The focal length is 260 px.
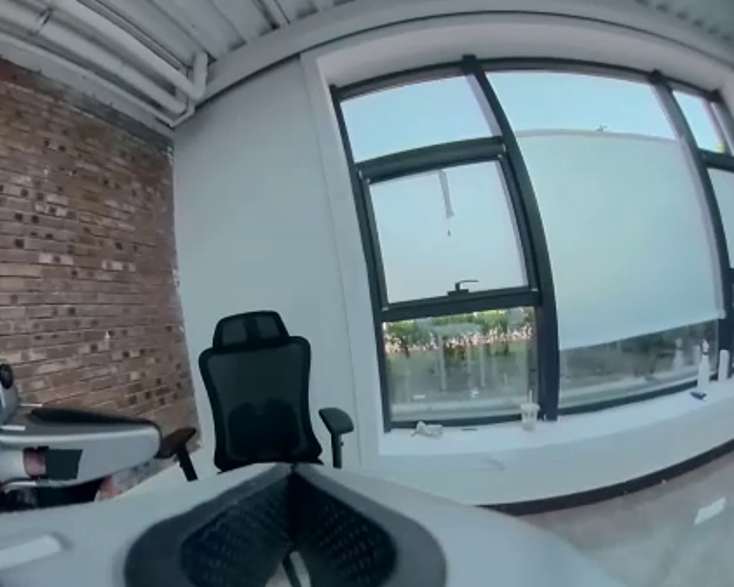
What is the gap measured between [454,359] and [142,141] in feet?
7.591

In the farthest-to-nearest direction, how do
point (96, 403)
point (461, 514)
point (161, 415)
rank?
point (161, 415) > point (96, 403) > point (461, 514)

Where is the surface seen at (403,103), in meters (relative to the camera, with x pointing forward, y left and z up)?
(1.602, -0.286, 1.229)

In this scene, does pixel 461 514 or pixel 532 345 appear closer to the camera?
pixel 461 514

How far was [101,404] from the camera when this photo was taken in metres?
0.716

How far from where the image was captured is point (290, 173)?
131.7 centimetres

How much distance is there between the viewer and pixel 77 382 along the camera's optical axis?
24.93 inches

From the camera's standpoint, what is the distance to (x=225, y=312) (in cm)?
131.1

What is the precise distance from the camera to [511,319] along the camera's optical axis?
144.0cm

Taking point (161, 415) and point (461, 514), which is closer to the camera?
point (461, 514)

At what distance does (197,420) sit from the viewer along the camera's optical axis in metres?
1.284

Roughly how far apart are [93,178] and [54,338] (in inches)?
33.50

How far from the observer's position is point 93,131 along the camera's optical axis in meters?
0.840

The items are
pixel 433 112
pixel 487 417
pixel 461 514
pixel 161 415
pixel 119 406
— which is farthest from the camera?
pixel 433 112

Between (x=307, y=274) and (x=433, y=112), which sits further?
(x=433, y=112)

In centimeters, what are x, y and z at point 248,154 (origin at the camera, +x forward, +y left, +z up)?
(136.4, 64.2, 83.9)

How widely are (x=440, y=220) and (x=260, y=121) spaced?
118.7cm

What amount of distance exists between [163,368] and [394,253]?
147.9cm

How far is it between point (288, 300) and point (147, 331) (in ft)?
2.659

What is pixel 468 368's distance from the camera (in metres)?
1.453

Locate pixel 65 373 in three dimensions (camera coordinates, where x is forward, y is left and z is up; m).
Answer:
(0.589, 1.209, -0.287)

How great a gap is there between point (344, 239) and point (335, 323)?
0.397 meters

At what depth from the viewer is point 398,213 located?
5.063 feet
